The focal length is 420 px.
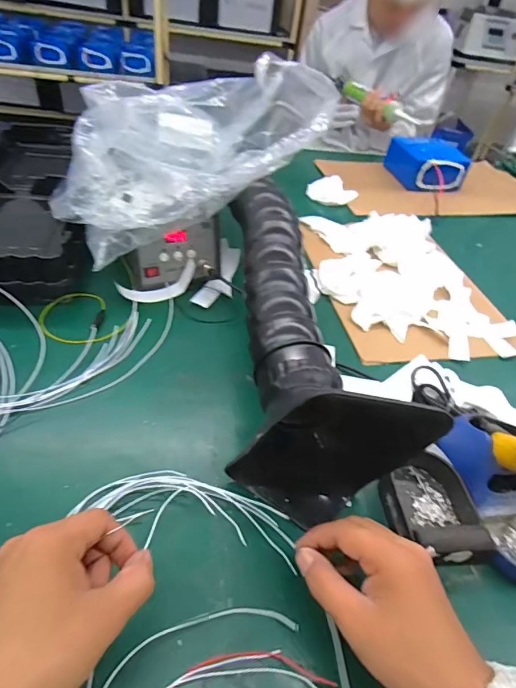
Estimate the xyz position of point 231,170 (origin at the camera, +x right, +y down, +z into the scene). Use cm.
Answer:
(-3.5, -23.1, 55.8)

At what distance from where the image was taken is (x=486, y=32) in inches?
84.30

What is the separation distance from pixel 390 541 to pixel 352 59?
4.374 feet

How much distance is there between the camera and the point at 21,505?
0.359 metres

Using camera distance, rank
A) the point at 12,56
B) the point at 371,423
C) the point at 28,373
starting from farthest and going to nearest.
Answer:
1. the point at 12,56
2. the point at 28,373
3. the point at 371,423

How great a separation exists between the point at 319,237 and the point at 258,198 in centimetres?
20.9

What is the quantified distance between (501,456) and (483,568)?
10.0cm

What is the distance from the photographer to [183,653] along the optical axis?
0.987 feet

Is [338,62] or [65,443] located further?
[338,62]

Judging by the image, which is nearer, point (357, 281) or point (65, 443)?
point (65, 443)

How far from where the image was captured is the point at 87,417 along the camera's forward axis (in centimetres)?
42.7

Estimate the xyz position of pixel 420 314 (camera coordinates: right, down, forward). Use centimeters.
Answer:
(23.6, -4.3, 60.9)

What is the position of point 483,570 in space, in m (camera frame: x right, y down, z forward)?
(0.199, 0.200, 0.370)

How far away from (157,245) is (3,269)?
0.192 meters

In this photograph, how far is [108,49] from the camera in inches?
64.32

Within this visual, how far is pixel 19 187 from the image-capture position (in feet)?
2.187

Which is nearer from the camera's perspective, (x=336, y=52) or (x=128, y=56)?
(x=336, y=52)

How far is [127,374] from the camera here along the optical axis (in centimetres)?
48.0

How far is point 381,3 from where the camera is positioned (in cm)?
103.6

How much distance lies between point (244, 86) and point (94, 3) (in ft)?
7.522

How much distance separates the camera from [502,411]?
0.483 meters

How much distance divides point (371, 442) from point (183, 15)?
245.9cm

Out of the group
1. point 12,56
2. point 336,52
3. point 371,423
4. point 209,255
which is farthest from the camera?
point 12,56
